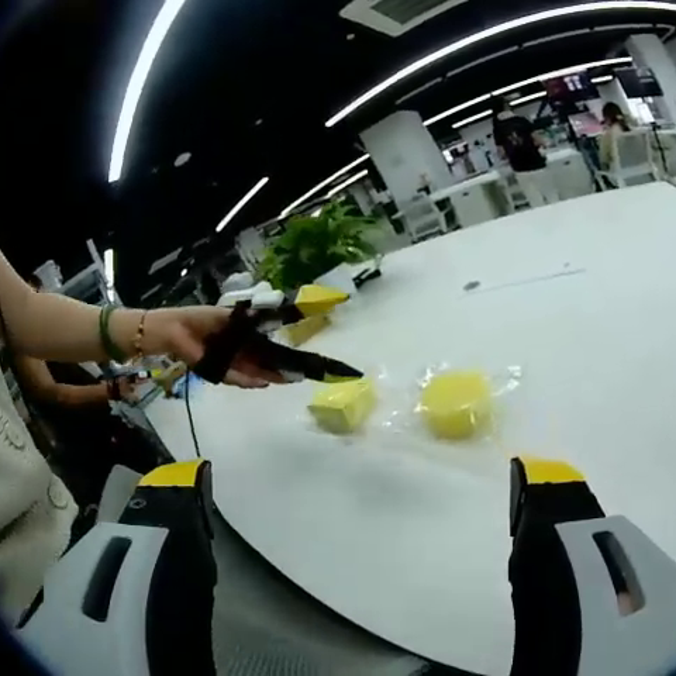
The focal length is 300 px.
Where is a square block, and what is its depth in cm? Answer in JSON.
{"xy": [340, 403], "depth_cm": 39.6}
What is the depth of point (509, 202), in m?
2.667
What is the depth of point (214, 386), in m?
0.941
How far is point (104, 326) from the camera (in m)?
0.236
